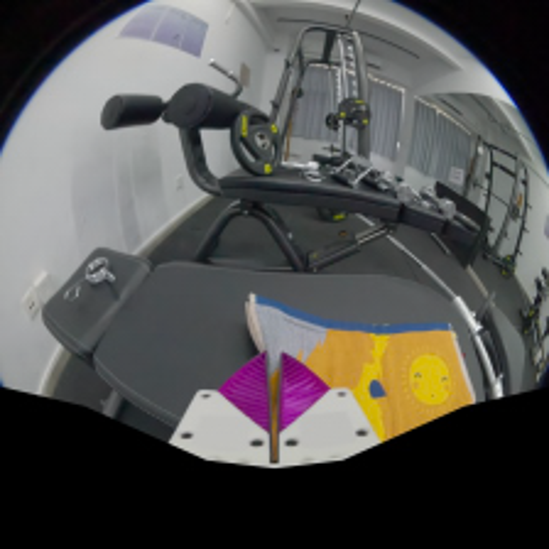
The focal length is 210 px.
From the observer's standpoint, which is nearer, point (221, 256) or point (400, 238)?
point (221, 256)

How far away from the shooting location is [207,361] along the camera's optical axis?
23.0cm

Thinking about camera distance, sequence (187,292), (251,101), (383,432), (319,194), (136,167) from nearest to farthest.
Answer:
(383,432)
(187,292)
(319,194)
(136,167)
(251,101)

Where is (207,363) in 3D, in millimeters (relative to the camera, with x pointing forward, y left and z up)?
(227, 79, -106)

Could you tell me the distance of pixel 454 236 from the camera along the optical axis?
66.0 centimetres

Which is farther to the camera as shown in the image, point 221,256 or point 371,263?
point 371,263

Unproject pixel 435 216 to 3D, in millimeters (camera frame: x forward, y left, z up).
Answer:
(647, -634, 224)

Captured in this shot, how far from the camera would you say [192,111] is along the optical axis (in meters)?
0.388

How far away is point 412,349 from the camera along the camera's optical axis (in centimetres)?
25.1

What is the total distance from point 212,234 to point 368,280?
0.770 m

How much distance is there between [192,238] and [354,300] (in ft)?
4.464

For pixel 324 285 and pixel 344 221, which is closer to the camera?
pixel 324 285

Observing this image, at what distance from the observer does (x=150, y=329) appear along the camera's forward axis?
0.253 metres

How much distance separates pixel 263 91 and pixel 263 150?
135.60 inches

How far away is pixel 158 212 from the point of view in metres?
1.287

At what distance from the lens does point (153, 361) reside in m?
0.216

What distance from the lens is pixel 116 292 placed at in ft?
0.997

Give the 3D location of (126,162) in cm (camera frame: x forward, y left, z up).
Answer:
(82.3, 80.2, 59.8)

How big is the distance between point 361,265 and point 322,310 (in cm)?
126.1

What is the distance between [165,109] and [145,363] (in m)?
0.886

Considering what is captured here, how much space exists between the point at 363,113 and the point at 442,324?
1944 mm

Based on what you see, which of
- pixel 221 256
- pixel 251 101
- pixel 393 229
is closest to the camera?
pixel 393 229

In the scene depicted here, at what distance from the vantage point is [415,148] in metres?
3.274
